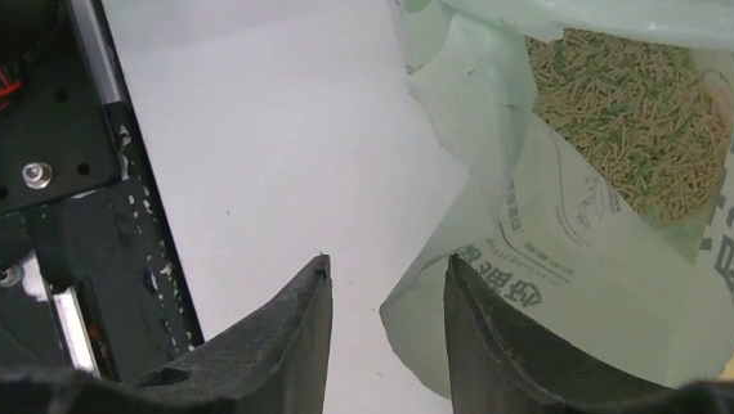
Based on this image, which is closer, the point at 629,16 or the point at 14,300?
the point at 629,16

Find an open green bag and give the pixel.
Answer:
[565, 252]

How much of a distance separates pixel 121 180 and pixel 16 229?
0.056 meters

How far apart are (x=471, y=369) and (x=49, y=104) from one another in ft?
0.918

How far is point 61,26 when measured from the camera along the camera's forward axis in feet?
0.980

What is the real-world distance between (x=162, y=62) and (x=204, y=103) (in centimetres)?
3.2

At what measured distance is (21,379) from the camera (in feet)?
0.116

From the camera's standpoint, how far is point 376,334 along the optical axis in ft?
1.006

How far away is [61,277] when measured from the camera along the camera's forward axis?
29.0 cm

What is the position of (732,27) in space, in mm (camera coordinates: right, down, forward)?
(72, -36, 105)

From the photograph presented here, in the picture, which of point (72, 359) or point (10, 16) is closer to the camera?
point (10, 16)

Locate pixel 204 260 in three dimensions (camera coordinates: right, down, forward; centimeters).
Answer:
(-8.7, 2.8, 30.1)

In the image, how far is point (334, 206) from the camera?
312mm

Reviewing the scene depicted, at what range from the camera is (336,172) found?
314 millimetres

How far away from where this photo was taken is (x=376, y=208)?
314mm

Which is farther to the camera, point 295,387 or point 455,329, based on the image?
point 455,329

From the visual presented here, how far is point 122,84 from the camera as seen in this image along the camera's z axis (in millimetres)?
309

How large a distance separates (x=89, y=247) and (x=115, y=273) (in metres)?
0.019
